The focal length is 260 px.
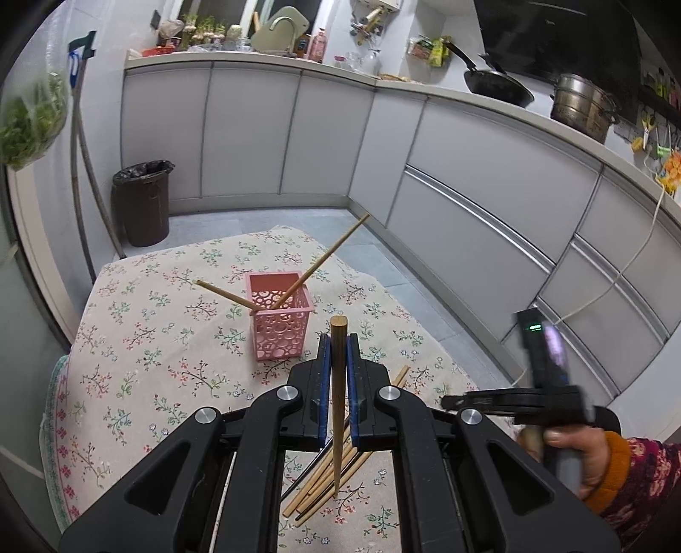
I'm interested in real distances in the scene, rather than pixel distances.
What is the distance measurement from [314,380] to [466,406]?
18.4 centimetres

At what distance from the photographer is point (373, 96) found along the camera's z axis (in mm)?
1111

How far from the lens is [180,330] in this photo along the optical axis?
1.108 ft

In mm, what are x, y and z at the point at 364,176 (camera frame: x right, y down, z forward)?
(124, -534, 1306)

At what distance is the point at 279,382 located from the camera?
1.065 feet

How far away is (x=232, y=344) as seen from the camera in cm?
35.0

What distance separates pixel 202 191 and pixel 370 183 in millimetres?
833

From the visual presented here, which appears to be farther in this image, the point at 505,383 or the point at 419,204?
the point at 419,204

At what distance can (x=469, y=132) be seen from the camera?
2.374 ft

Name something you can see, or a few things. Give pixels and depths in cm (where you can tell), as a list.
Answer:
- dark bin [142,202]: 74.2 cm
- floral tablecloth [162,340]: 31.4 cm
- upright wooden chopstick [339,404]
- pink perforated basket [279,316]: 30.4 cm

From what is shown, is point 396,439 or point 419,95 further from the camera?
point 419,95

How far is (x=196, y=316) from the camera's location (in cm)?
36.4

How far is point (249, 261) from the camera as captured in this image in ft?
1.630

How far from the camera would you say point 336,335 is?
11.3cm

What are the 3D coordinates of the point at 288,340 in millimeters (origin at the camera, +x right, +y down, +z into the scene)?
(-68, 82, 335)

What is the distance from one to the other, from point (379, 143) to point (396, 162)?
0.162 m

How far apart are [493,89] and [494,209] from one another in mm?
596
